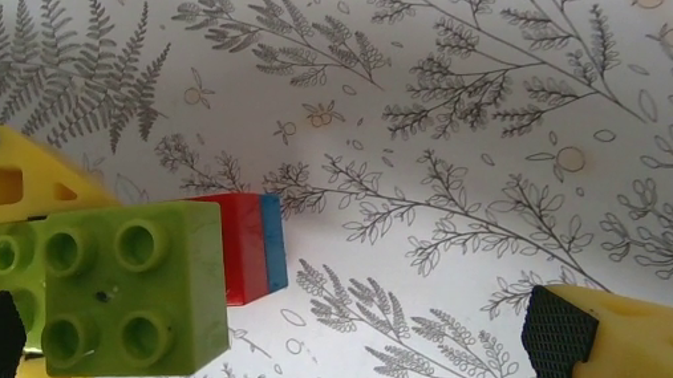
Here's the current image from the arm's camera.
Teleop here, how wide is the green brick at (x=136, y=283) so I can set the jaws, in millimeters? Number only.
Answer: 36
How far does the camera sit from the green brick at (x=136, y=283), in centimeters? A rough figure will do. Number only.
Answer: 10
